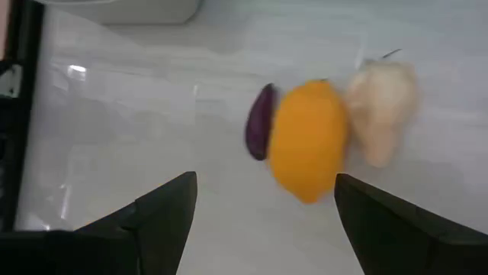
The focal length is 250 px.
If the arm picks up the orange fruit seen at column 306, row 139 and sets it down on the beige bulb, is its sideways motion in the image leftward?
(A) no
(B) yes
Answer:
A
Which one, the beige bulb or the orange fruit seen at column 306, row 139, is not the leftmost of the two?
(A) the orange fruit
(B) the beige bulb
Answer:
B
